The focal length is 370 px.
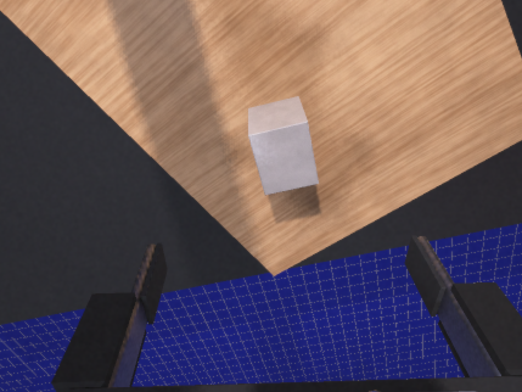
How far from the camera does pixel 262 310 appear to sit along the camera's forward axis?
1595 mm

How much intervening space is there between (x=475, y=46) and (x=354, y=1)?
0.129 metres

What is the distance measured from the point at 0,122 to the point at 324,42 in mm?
347

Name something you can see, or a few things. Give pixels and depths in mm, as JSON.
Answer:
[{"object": "box", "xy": [283, 145], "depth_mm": 331}]

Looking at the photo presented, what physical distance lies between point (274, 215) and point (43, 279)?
340mm

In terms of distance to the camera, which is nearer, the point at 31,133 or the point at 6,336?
the point at 31,133

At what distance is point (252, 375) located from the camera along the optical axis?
6.097 feet

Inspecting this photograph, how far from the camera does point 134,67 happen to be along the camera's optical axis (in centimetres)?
35.8

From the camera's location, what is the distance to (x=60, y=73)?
14.23 inches

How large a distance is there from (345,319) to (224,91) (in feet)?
4.872

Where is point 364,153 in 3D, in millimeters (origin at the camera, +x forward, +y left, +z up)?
(417, -117, 48)

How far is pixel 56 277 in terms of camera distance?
0.512 metres

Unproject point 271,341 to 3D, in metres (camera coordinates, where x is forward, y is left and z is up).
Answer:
(1.712, -0.051, -0.674)

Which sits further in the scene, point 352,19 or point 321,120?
point 321,120

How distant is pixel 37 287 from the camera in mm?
523

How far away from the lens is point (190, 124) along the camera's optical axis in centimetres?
39.2

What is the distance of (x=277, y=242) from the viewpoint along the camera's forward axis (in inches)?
19.10

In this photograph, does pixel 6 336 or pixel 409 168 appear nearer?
pixel 409 168
